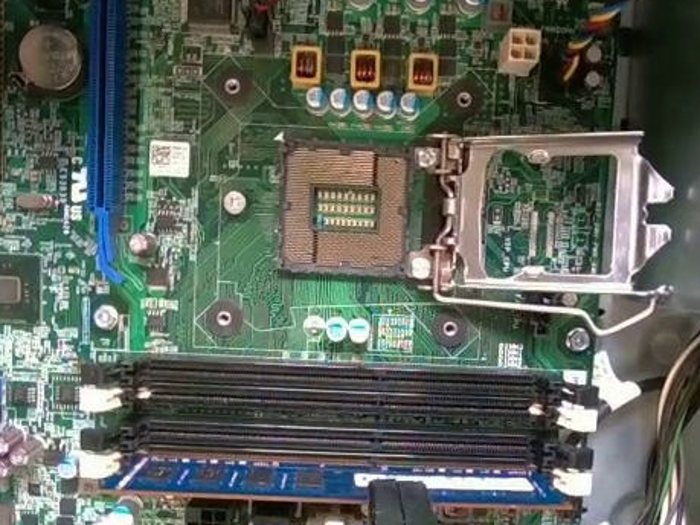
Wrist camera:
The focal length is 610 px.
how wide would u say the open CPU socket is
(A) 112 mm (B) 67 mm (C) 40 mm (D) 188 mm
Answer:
C
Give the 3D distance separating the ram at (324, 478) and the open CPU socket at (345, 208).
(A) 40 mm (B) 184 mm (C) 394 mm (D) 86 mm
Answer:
D
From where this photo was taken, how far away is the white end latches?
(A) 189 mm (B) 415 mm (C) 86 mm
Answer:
A
